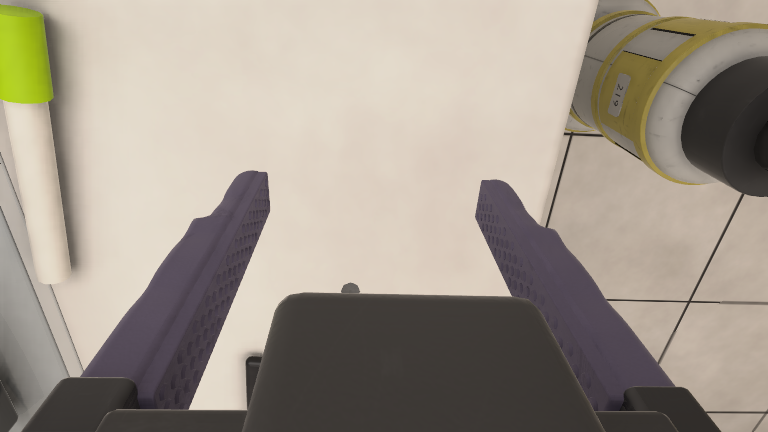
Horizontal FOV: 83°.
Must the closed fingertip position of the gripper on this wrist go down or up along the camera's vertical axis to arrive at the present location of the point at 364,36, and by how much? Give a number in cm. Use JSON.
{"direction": "up", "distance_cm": 9.5}

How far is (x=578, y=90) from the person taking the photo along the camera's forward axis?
565mm

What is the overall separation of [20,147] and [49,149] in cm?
1.4

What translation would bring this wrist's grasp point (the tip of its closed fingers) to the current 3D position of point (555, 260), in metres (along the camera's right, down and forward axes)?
(0.050, 0.020, -0.051)

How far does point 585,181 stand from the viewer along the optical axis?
1099 mm

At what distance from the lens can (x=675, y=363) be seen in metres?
1.43

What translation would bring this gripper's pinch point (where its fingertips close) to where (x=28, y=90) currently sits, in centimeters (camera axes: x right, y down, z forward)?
(-19.0, -6.0, 6.6)

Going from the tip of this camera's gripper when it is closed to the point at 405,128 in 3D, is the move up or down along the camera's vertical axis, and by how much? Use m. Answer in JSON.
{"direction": "up", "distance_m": 0.048}

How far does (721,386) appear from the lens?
149.4cm

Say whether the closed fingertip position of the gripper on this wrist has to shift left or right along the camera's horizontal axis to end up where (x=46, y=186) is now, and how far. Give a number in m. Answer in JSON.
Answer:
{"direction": "left", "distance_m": 0.205}

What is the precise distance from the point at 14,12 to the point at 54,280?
0.17 m

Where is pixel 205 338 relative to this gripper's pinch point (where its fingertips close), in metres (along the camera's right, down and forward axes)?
(-0.037, 0.036, -0.070)

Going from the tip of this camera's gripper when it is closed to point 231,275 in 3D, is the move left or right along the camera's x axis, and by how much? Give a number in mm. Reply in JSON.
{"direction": "left", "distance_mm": 38}

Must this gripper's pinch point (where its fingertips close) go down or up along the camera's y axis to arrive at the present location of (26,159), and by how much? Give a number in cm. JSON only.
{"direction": "up", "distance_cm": 2.5}

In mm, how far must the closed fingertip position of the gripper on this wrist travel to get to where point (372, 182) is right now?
125

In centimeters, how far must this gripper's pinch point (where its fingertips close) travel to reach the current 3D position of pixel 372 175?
12.4

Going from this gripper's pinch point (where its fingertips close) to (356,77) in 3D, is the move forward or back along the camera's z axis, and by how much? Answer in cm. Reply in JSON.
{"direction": "forward", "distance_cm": 9.1}

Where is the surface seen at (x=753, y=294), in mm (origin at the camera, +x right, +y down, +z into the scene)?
(1111, 236, 1300)

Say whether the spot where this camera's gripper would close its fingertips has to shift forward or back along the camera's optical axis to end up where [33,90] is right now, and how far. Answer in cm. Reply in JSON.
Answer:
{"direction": "forward", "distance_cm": 6.8}
